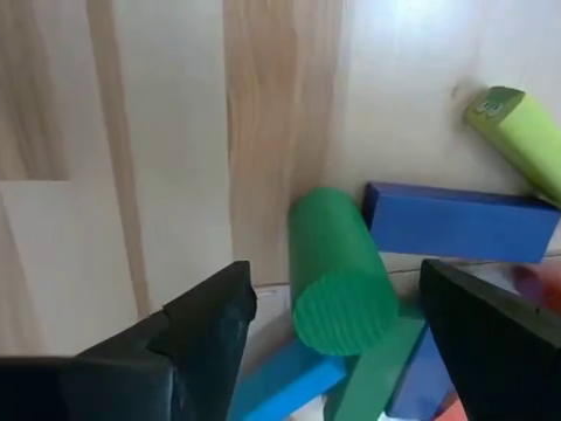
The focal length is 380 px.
Could a small rightward step, from the camera's view, help line the gripper up with the blue bar at (457,222)?
A. yes
B. no
A. yes
Which is horizontally closer to the right edge of the image, the yellow-green bar at (555,166) or the blue bar at (457,222)?
A. the blue bar
B. the yellow-green bar
B. the yellow-green bar
Which way should the gripper move sideways to bump into the yellow-green bar at (555,166), right or left, from the camera's view?
A. right
B. left
A. right
